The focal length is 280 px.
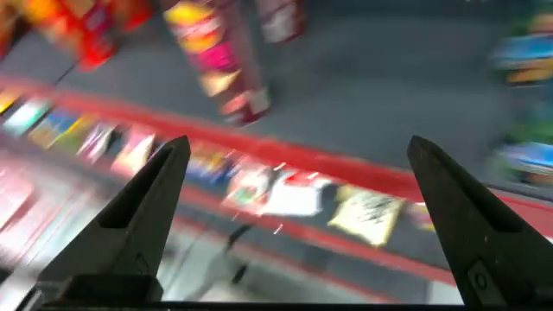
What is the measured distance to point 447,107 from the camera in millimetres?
370

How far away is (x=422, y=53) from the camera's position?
42.7cm

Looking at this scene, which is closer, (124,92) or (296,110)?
(296,110)

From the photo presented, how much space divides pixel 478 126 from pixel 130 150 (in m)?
0.958

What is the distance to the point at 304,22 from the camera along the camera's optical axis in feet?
1.676

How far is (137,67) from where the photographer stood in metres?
0.543

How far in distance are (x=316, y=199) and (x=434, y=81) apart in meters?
0.453

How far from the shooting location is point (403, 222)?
2.365 feet

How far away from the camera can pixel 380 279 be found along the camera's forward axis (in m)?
1.046

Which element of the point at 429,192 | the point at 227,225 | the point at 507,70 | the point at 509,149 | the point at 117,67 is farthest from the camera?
the point at 227,225

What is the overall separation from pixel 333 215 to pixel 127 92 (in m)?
0.551

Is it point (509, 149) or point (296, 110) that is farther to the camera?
point (296, 110)

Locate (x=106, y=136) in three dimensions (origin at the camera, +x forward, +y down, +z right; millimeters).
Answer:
(1024, -65, -610)

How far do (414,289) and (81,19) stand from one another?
3.992 feet

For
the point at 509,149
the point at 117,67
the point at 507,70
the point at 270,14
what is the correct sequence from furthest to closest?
the point at 117,67 > the point at 270,14 > the point at 507,70 > the point at 509,149

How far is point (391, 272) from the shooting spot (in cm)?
104.1

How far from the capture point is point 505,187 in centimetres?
30.6

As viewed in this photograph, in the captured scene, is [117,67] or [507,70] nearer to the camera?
[507,70]

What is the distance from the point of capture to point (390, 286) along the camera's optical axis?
3.383 ft

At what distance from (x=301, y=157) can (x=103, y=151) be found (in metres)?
0.907

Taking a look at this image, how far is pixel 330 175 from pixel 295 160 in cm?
5.0

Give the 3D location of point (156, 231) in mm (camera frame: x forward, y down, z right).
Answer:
(94, 25, -39)

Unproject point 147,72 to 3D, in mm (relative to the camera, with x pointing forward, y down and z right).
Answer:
(529, -155, -240)
